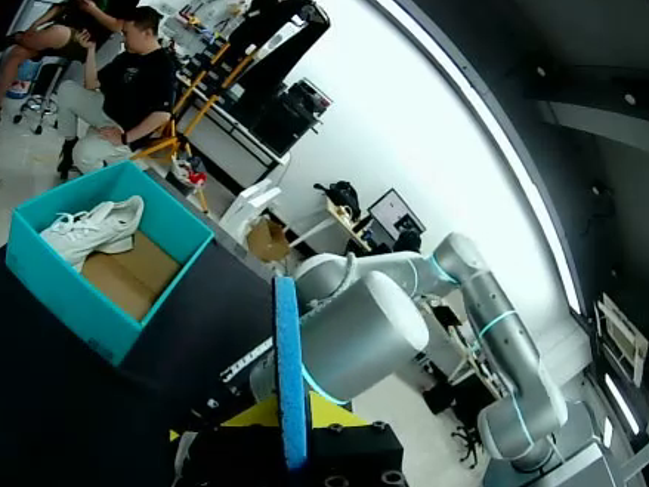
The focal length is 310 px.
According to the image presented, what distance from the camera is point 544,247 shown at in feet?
11.136

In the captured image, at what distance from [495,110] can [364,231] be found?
1.782 metres

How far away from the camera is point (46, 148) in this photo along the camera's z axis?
4.710ft

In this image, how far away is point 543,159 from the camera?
2.611m

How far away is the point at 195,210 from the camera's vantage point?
985 millimetres

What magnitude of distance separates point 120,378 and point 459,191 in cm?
337.7

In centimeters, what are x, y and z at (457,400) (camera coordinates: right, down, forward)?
(190.8, 211.9, 368.0)

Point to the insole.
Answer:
(291, 357)

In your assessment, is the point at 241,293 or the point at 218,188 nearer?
the point at 241,293

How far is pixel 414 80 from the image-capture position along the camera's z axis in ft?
8.925

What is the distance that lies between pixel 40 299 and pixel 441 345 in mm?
4447

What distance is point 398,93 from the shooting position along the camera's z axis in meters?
2.773

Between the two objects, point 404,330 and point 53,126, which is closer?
point 404,330

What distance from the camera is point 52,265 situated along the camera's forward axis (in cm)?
33.6

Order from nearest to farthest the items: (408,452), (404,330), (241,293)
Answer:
1. (404,330)
2. (241,293)
3. (408,452)

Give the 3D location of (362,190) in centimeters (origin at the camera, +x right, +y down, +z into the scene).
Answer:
(39.8, -55.0, 317.6)

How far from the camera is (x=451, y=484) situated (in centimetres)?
244.0

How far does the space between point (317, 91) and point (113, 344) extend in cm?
261.5
